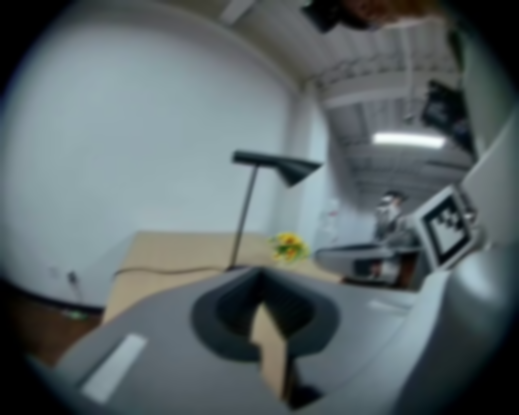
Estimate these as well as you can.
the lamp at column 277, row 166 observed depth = 15.1 inches
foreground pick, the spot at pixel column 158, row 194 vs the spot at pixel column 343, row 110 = the spot at pixel column 158, row 194
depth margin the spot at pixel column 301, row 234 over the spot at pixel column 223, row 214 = 14.9 inches
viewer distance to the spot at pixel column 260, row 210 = 45.5 inches
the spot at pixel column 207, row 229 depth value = 32.7 inches
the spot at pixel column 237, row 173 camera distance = 36.6 inches
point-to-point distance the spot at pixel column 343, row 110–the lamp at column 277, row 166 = 99.7 inches
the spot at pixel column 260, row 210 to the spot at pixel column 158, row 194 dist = 32.6 inches
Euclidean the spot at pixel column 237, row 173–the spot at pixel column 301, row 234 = 36.1 inches
